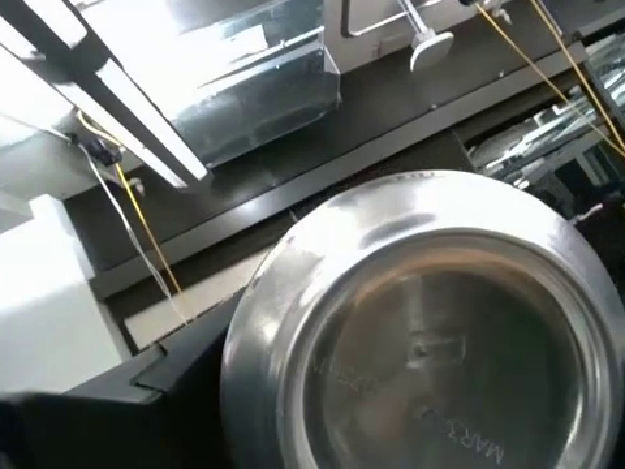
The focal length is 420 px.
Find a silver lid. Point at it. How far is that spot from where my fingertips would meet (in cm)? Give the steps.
Where the fingertips would meet: at (407, 305), depth: about 10.9 cm
Silver lid: at (429, 345), depth: about 6.4 cm
Forward = object depth - fingertip depth = 6.4 - 10.9 = -4.5 cm
Right of the fingertips: about -0.1 cm
Down from the fingertips: about -0.2 cm
Straight-line distance = sqrt(forward^2 + right^2 + down^2) = sqrt((-4.5)^2 + (-0.1)^2 + (-0.2)^2) = 4.5 cm
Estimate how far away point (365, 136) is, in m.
3.510
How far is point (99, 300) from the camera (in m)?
3.152
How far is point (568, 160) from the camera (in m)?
3.638
